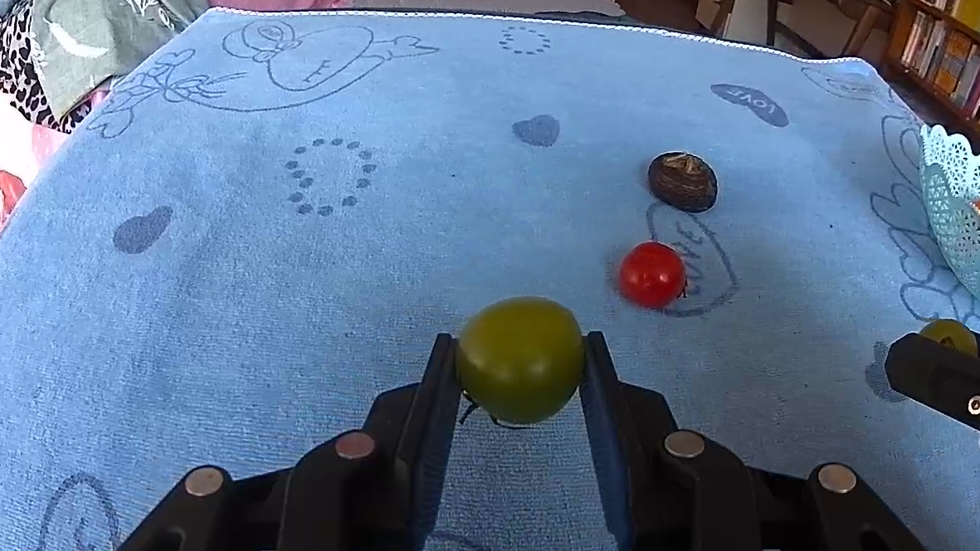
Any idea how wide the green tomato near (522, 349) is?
Approximately 2.8 cm.
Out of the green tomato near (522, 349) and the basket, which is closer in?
The green tomato.
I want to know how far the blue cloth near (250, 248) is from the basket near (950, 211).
Approximately 39.1 cm.
